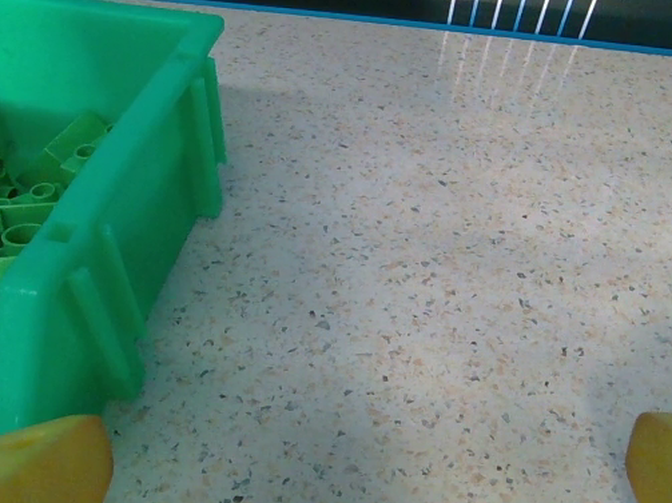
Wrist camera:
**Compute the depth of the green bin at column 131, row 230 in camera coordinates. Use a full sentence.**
Looking through the camera, the green bin at column 131, row 230 is about 16.9 centimeters away.

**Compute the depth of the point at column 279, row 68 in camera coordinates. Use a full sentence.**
Looking through the camera, the point at column 279, row 68 is about 33.9 centimeters away.

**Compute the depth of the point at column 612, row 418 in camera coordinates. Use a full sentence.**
Looking through the camera, the point at column 612, row 418 is about 18.2 centimeters away.

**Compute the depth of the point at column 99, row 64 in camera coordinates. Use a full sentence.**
Looking through the camera, the point at column 99, row 64 is about 22.1 centimeters away.

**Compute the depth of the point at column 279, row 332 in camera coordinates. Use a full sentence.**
Looking through the camera, the point at column 279, row 332 is about 20.2 centimeters away.

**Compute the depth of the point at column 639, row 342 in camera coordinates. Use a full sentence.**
Looking through the camera, the point at column 639, row 342 is about 20.5 centimeters away.

